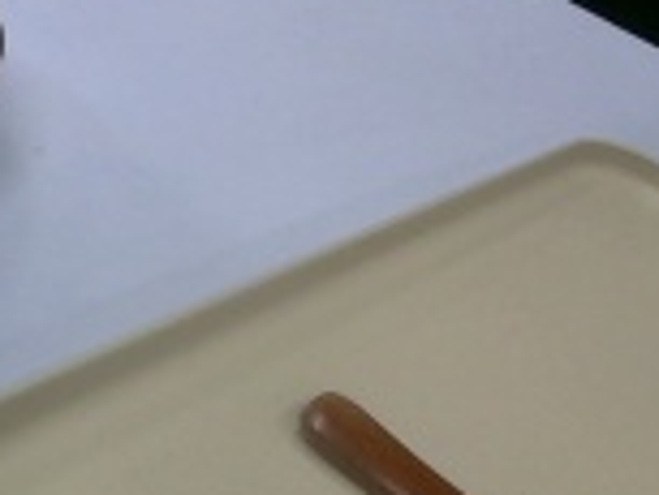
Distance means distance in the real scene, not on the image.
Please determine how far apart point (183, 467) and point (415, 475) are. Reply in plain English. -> The distance separating point (183, 467) and point (415, 475) is roughly 5.5 centimeters.
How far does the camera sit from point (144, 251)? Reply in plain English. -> The distance between the lens and point (144, 251) is 27.5 centimeters.
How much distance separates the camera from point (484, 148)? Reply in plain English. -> From the lens, point (484, 148) is about 41.3 centimeters away.
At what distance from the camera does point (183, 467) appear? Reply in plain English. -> The range from the camera to point (183, 467) is 20.9 centimeters.
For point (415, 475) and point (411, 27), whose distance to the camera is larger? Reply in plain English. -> As for point (415, 475) and point (411, 27), the farther away is point (411, 27).
